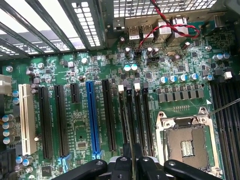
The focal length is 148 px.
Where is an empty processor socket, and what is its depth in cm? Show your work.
Position in the image: (184, 144)
Endpoints: (157, 145), (214, 138)
Size in pixels = √((214 − 157)² + (145 − 138)²) = 57 px
Actual size ≈ 7.7 cm
Distance from the camera = focal length × actual size ÷ size in pixels = 148 × 7.7 ÷ 57 = 20.0 cm
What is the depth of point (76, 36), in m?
0.159
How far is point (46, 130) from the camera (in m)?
0.185
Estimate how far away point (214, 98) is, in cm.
19.6
